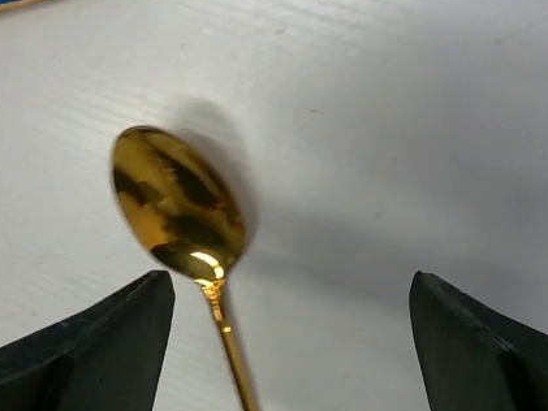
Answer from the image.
**The spoon at [182, 206] nearer to the lens than point [353, 370]? Return a boolean.**
true

**Point [154, 172] nearer to the lens than point [329, 347]? Return a boolean.**
true

**Point [436, 371] nearer to the lens than point [374, 78]? Return a boolean.**
true

**Tell me the distance from the viewpoint to point [34, 208]. (Unit: cm) No need to be exact.**
21 cm

**depth of point [387, 277]
(Unit: cm) No need to be exact.**
19 cm

**In the actual world, the spoon at [182, 206] is how far from point [353, 370] (cm)? No need to be exact.**
10 cm

**dist point [387, 277] to point [374, 78] (cm)? No need to be exact.**
7 cm

**Using depth, how far is point [154, 172] from point [329, 347] (cm)? No need to be exact.**
10 cm

